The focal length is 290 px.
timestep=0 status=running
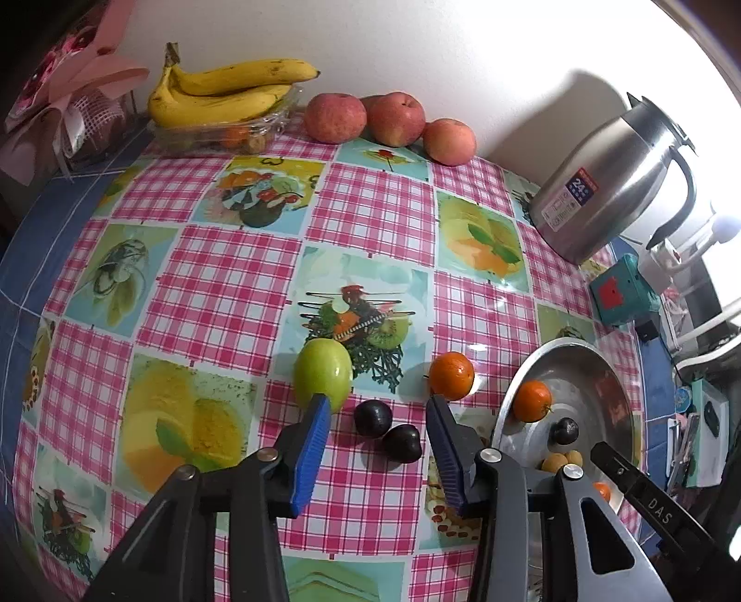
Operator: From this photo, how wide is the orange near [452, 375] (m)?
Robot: 0.037
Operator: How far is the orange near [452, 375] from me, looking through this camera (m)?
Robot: 0.192
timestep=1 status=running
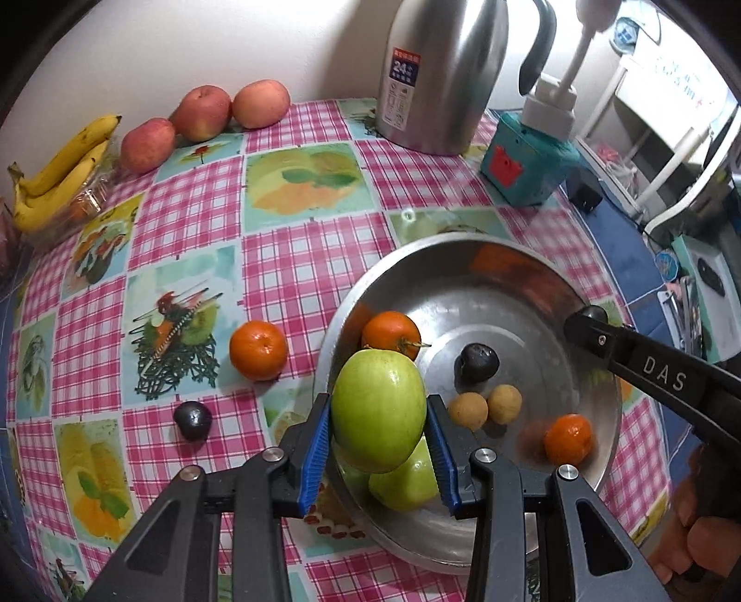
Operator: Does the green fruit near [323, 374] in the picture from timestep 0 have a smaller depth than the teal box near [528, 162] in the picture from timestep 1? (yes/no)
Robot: yes
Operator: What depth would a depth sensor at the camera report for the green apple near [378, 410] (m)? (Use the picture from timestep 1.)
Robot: 0.097
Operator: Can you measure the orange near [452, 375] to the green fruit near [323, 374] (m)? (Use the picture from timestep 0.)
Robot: 0.088
